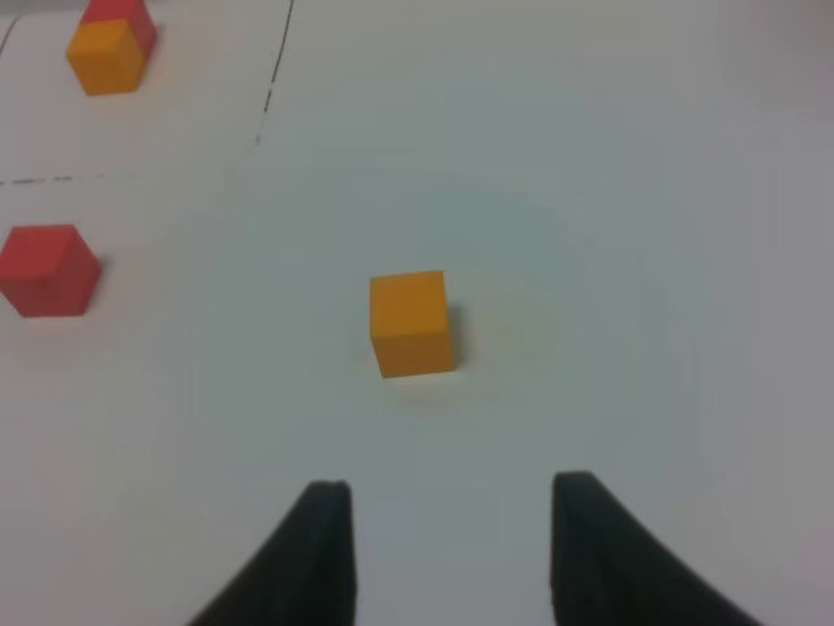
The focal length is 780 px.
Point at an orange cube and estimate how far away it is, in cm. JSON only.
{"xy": [413, 322], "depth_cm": 39.1}
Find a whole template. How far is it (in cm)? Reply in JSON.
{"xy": [111, 44], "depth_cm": 59.2}
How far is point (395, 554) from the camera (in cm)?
35.8
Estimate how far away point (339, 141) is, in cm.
55.2
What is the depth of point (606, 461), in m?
0.375
